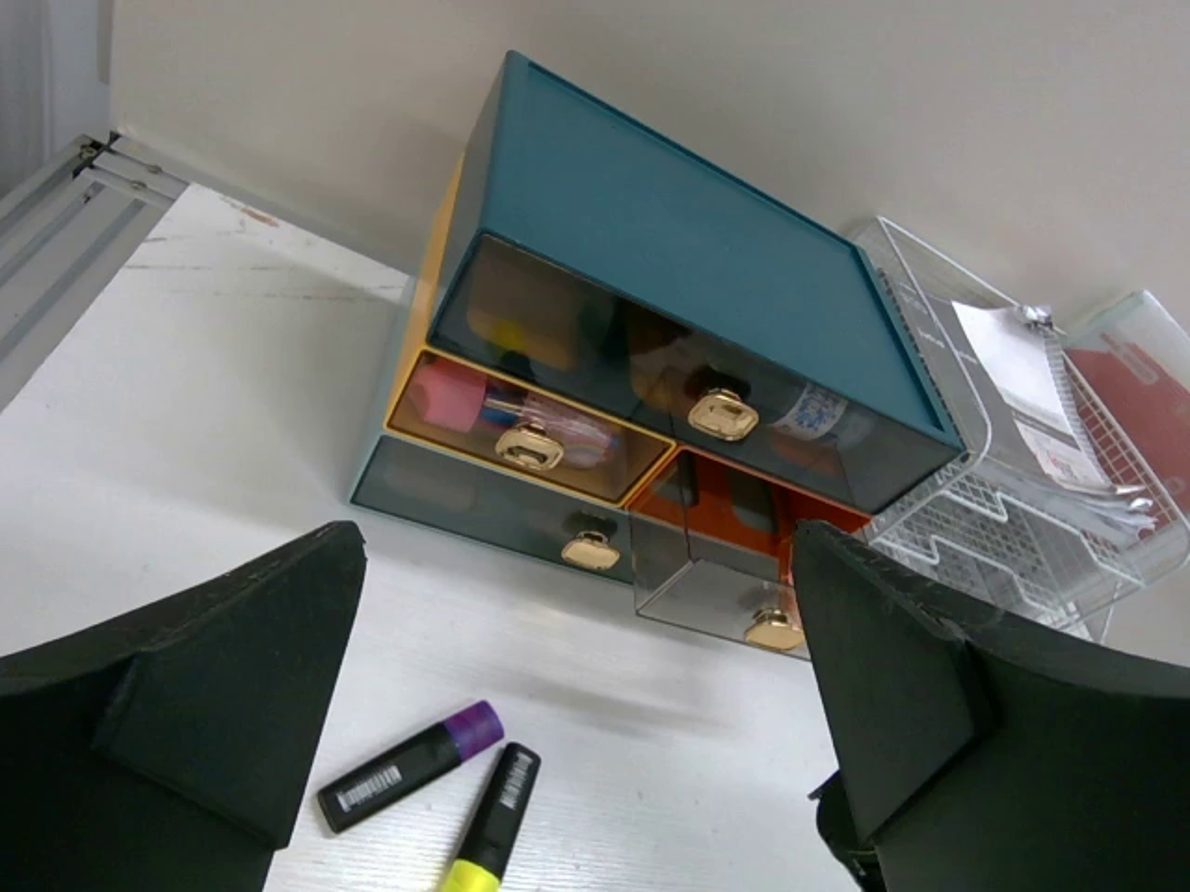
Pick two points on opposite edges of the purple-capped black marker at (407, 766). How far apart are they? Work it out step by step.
Real span ≈ 10.5 cm
Opposite edges: (323, 814), (497, 717)
Span in the image = √((497 − 323)² + (814 − 717)²) = 199 px
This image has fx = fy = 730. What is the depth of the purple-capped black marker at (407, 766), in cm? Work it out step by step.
Distance from the camera = focal length × real span ÷ span in the image = 730 × 10.5 ÷ 199 = 38.5 cm
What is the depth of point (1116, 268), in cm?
68.8
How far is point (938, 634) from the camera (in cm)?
8.5
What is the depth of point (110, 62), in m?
0.569
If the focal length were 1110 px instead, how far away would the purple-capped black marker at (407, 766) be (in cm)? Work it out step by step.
Distance from the camera = focal length × real span ÷ span in the image = 1110 × 10.5 ÷ 199 = 58.6 cm
